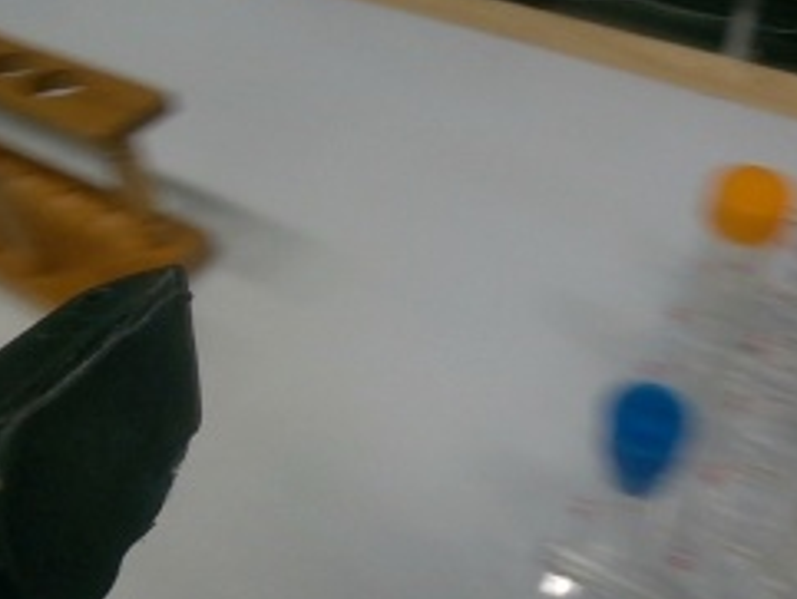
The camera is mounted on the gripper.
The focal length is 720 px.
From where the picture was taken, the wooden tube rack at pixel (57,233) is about 32 centimetres away.
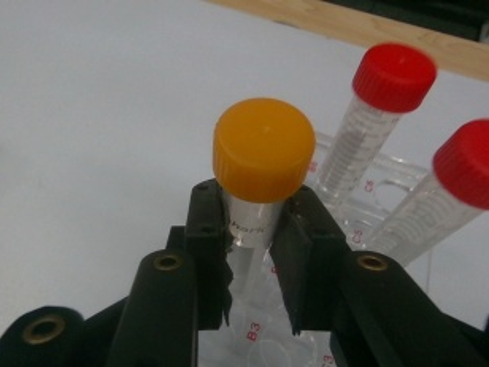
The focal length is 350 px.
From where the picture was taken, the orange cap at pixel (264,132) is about 6 centimetres away.
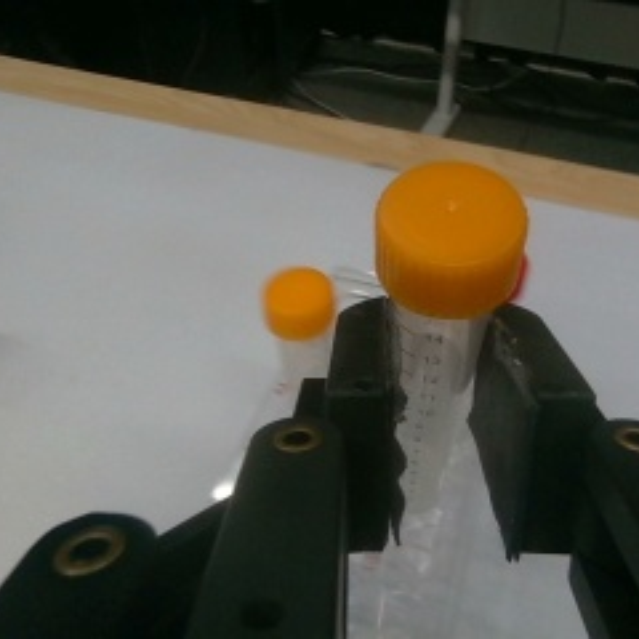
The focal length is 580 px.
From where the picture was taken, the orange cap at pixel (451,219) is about 6 centimetres away.
